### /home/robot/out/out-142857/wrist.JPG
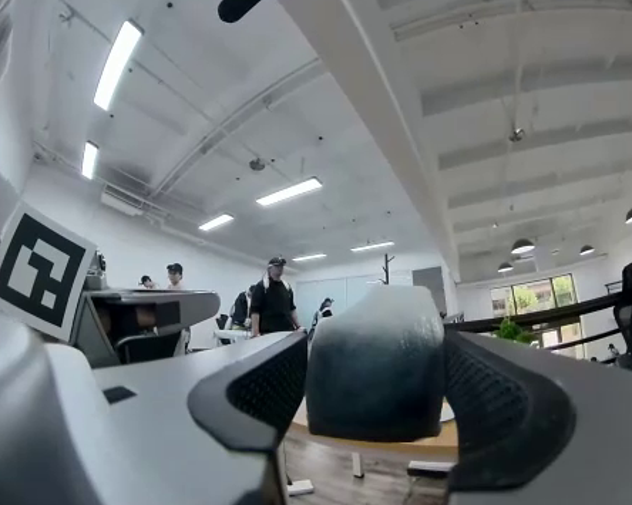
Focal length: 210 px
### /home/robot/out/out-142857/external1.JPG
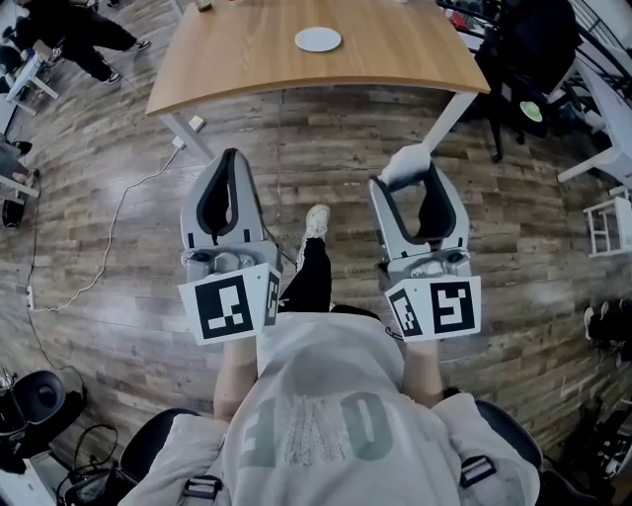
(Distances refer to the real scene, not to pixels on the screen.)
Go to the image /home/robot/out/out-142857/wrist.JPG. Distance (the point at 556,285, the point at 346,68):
8.56 metres
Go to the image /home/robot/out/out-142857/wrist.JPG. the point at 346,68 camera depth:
0.80 metres
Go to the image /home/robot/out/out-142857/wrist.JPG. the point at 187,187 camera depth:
4.77 metres
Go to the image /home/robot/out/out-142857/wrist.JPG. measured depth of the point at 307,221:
6.24 metres
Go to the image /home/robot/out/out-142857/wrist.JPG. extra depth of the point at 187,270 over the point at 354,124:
3.06 metres
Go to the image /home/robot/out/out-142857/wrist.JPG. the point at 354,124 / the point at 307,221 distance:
3.65 metres
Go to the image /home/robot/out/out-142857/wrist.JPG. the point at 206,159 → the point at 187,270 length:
3.34 metres
